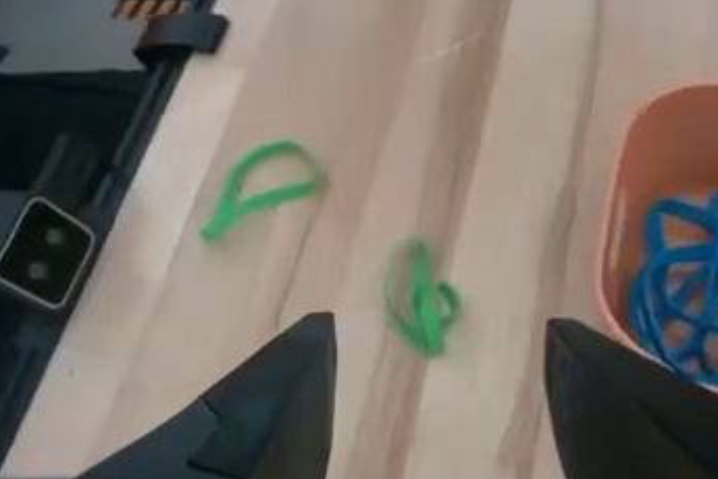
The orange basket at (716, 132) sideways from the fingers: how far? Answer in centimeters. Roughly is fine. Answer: right by 11
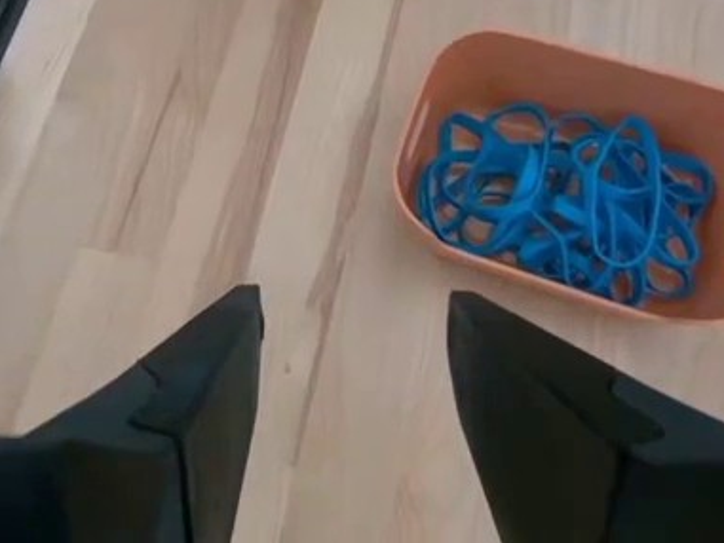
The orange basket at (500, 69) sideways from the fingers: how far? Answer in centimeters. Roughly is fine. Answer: right by 8
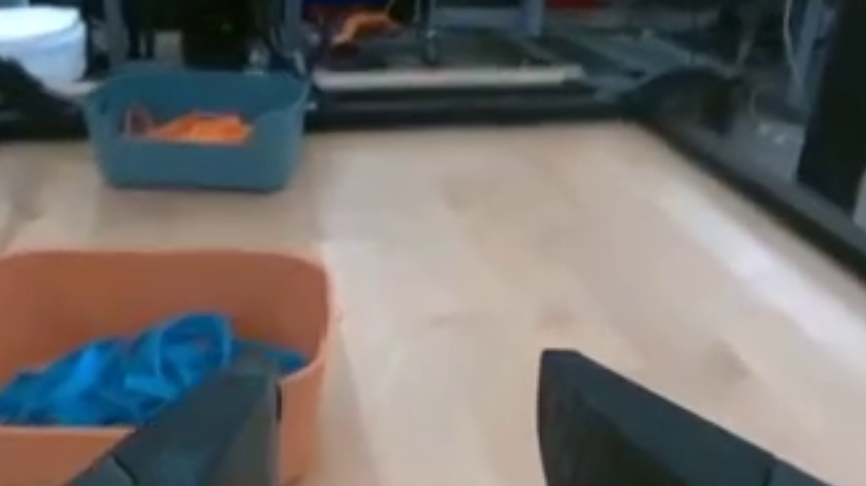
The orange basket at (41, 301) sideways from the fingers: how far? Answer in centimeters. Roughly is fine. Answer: left by 14
